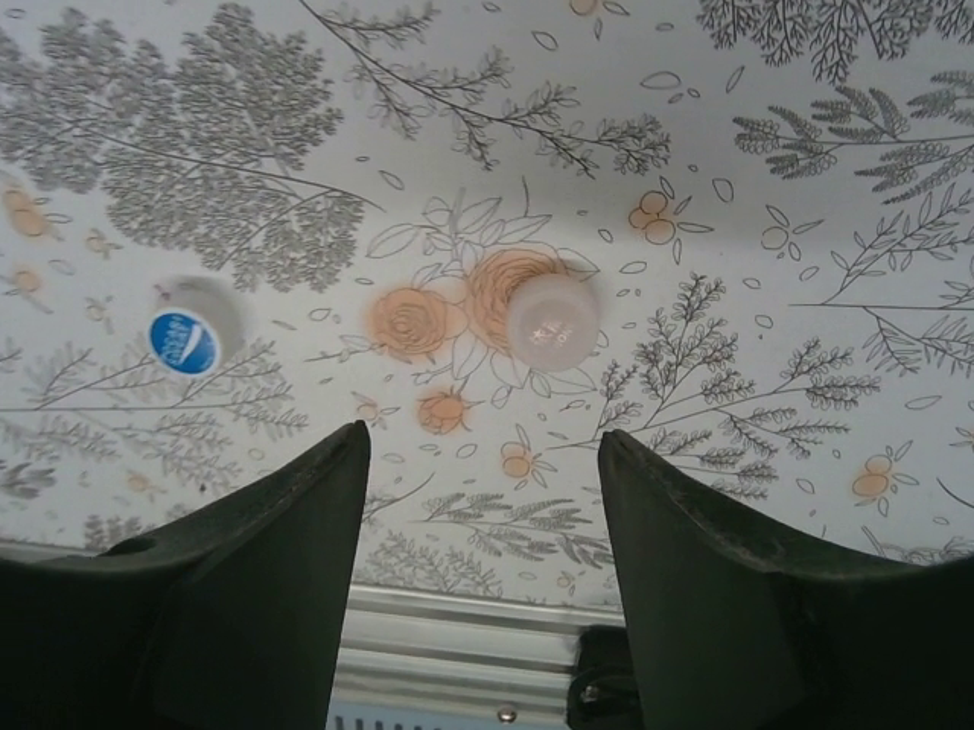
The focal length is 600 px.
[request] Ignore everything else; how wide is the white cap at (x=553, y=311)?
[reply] 30mm
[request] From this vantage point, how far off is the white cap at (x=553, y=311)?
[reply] 202mm
